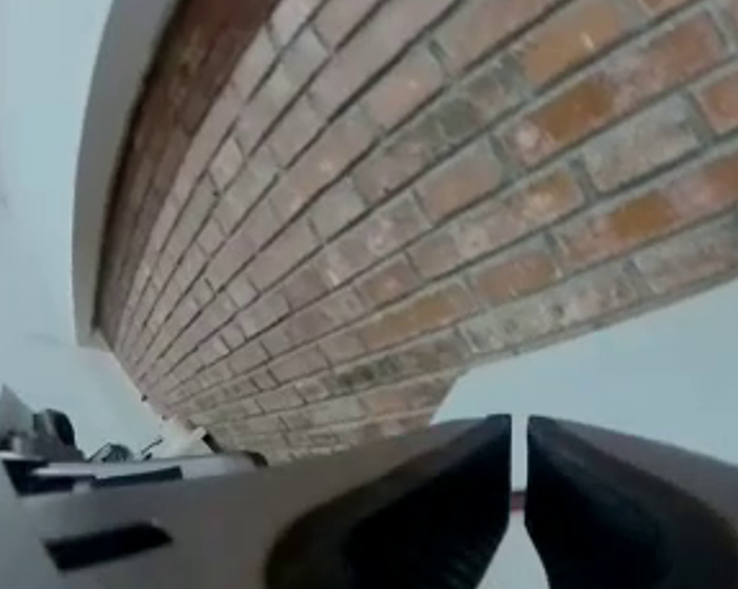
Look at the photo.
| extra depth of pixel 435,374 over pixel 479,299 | 12.1 cm |
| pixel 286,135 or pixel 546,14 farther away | pixel 286,135 |
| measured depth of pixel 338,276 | 60.9 cm |
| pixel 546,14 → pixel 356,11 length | 22.1 cm |
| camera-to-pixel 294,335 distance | 77.6 cm |
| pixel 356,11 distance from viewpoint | 38.1 cm |
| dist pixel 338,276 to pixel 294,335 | 21.8 cm |
